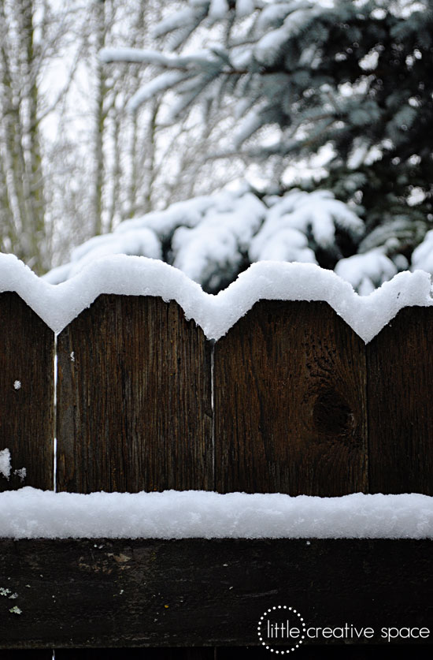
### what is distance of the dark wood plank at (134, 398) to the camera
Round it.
~76 cm

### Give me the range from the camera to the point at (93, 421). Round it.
~75 cm

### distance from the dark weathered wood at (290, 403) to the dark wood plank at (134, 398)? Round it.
~14 cm

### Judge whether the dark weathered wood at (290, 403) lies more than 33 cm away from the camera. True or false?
True

